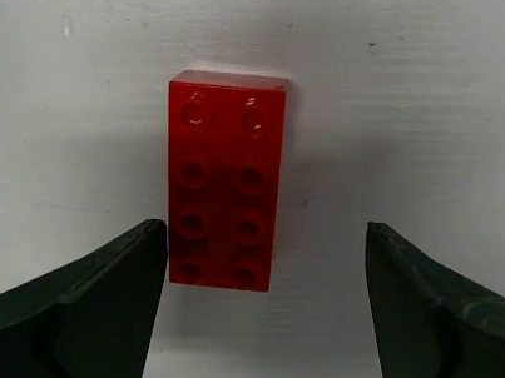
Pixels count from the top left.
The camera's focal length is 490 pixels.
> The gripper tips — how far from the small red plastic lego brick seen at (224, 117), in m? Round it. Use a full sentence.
From the fingertips, the distance to the small red plastic lego brick seen at (224, 117) comes to 0.04 meters.
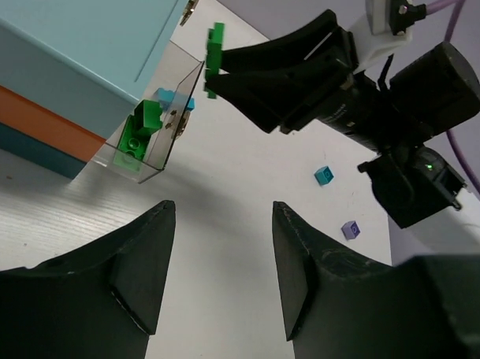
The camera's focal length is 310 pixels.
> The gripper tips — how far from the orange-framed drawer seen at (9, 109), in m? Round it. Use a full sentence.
From the fingertips, the distance to the orange-framed drawer seen at (9, 109) comes to 0.23 meters.
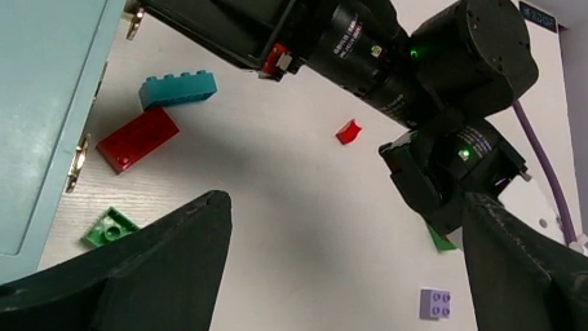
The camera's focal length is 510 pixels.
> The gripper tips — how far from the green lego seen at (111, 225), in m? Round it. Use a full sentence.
From the fingertips, the distance to the green lego seen at (111, 225) comes to 0.35 meters.
